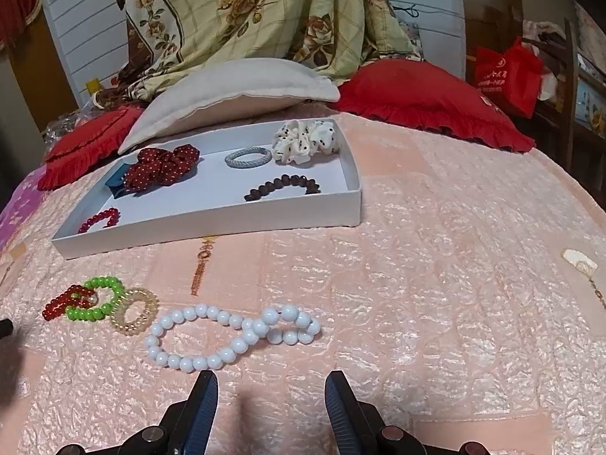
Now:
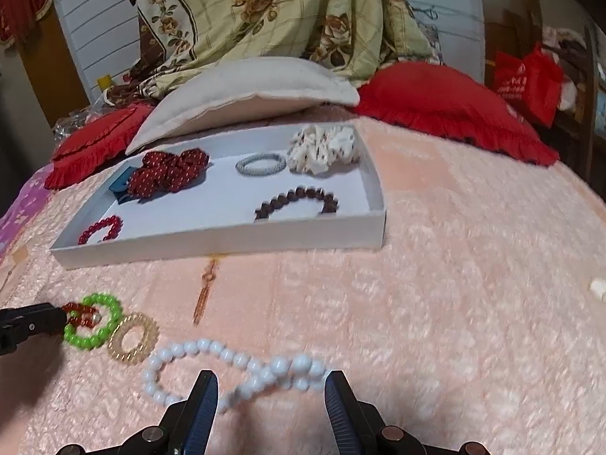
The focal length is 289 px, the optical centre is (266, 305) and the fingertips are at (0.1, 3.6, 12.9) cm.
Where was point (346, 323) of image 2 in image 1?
[329, 286]
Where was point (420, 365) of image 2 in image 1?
[398, 319]
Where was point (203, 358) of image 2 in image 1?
[201, 322]
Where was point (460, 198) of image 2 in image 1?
[433, 181]
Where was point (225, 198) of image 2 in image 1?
[216, 188]
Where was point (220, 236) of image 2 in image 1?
[213, 216]
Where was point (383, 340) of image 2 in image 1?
[363, 299]
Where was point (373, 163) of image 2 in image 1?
[351, 152]
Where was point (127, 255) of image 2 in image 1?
[126, 240]
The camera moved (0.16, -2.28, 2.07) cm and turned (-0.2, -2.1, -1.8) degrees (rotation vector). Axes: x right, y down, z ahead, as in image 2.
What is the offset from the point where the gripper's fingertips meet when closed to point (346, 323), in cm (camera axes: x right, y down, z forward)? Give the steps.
In image 1: (329, 286)
Lens distortion: small
Corrected for the turn = (329, 286) rotated by (0.2, 2.1, 1.8) degrees = (341, 287)
Shift in y = 287 - 323 = -36 px
Pixels from centre = 287 - 305 = -18 px
Depth = (focal length * move down - pixels from centre * move ahead) / shift = (289 * (-2.28) - (-18) * 2.07) / (-36) = (-658.92 - (-37.26)) / (-36) = -621.66 / (-36) = 17.3 cm
Right of the camera = (x - centre x) * depth / focal length = (346 - 266) * 17.3 / 289 = 4.8 cm
Down from the camera = (y - centre y) * depth / focal length = (323 - 305) * 17.3 / 289 = 1.1 cm
Offset = (right, down, depth) - fingertips = (4.8, 1.1, 17.3) - (0.1, 3.6, 12.9) = (4.7, -2.5, 4.4) cm
Between the fingers? no
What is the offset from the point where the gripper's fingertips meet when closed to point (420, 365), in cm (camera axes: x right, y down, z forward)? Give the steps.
In image 1: (398, 319)
Lens distortion: too large to triangulate
Estimated depth: about 14.3 cm
Right of the camera: about 8.7 cm
Down from the camera: about 3.3 cm
Offset = (right, down, depth) - fingertips = (8.7, 3.3, 14.3) - (0.1, 3.6, 12.9) = (8.6, -0.3, 1.4) cm
Between the fingers? no
